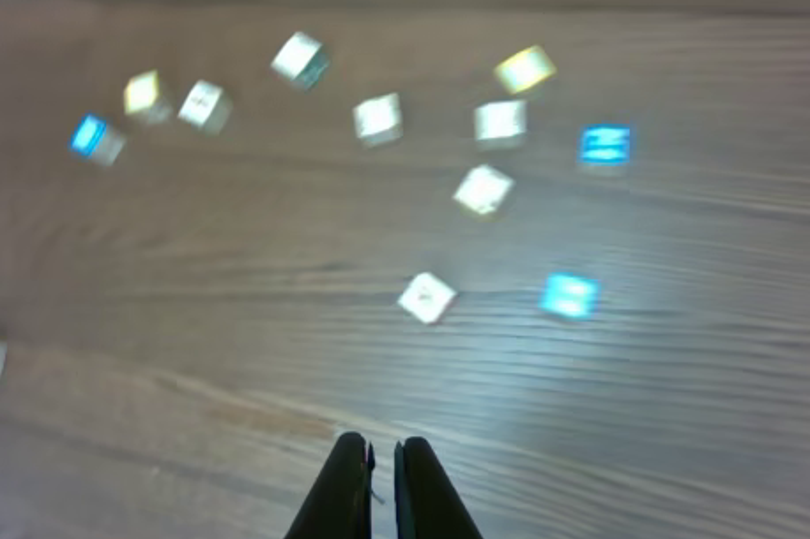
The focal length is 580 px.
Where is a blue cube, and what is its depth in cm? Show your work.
Pixel: (605, 144)
Edges: (580, 144), (630, 144)
Size in pixels = 630 - 580 = 50 px
Real size ≈ 3.6 cm
Distance from the camera = focal length × real size / size in pixels = 580 × 3.6 / 50 = 41.8 cm
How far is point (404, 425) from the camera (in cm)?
45.5
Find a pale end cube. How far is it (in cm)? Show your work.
Pixel: (483, 189)
Edges: (471, 211), (495, 170)
Size in pixels = √((495 - 471)² + (211 - 170)²) = 48 px
Real size ≈ 3.8 cm
Distance from the camera = focal length × real size / size in pixels = 580 × 3.8 / 48 = 45.9 cm
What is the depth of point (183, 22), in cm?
59.2
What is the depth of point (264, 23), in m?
0.569
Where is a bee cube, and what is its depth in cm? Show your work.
Pixel: (377, 115)
Edges: (375, 98), (381, 143)
Size in pixels = √((381 - 375)² + (143 - 98)²) = 45 px
Real size ≈ 3.9 cm
Distance from the camera = focal length × real size / size in pixels = 580 × 3.9 / 45 = 50.3 cm
